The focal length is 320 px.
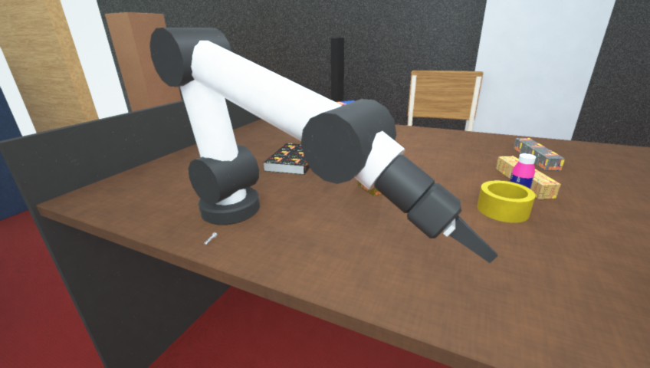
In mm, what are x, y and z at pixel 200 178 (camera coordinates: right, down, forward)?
(-251, -12, 638)

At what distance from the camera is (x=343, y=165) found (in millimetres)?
419

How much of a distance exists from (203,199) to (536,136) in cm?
203.3

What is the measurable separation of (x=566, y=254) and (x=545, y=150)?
18.95 inches

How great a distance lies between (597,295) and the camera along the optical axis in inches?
18.24

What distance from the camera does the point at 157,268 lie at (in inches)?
43.56

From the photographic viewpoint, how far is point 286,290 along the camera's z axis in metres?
0.487

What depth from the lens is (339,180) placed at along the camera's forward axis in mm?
431

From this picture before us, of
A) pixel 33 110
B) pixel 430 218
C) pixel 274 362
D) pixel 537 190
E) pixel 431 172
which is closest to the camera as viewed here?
pixel 430 218

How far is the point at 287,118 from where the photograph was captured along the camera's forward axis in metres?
0.465

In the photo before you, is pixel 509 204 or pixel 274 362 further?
pixel 274 362

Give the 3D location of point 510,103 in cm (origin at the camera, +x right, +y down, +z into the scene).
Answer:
(112.9, -48.9, 193.1)

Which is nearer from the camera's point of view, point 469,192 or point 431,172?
point 469,192

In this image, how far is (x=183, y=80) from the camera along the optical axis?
557 millimetres

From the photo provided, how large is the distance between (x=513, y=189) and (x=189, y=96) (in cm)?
69.7

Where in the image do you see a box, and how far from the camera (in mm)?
(541, 154), 892 mm

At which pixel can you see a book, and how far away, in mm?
(287, 160), 918 mm

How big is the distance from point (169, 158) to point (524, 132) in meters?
1.987

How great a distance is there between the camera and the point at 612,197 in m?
0.731
